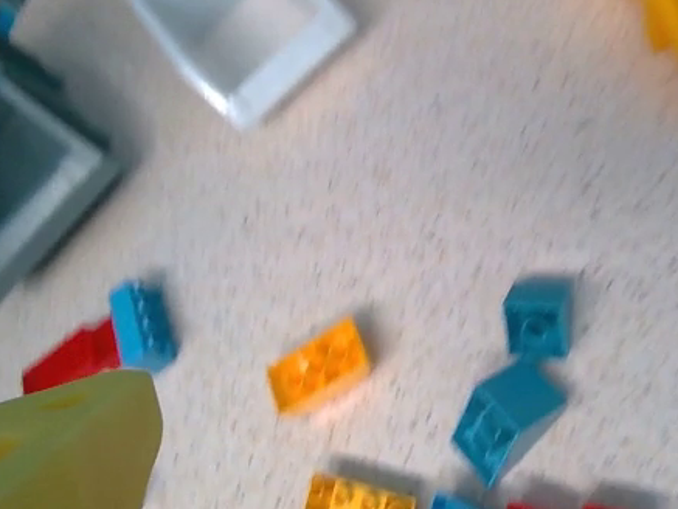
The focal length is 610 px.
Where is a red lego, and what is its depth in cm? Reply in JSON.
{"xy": [89, 353], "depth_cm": 43.3}
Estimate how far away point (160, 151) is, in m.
0.54
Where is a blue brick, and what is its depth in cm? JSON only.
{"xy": [512, 407], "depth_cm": 29.4}
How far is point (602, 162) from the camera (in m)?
0.37
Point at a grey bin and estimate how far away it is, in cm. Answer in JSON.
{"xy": [10, 168], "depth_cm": 61.5}
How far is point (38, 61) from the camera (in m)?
0.68
